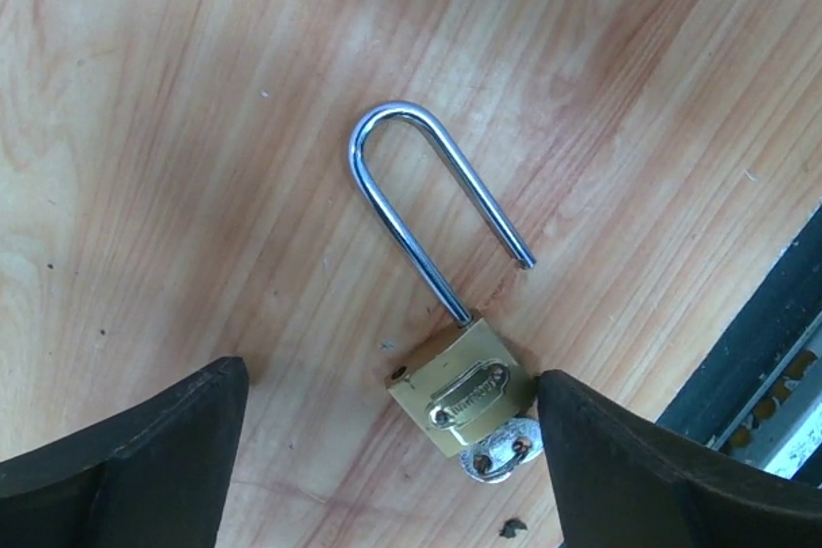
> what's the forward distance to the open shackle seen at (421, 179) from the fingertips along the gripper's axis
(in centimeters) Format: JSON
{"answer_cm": 3.1}
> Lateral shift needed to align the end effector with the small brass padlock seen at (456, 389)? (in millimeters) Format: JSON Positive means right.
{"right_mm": 17}
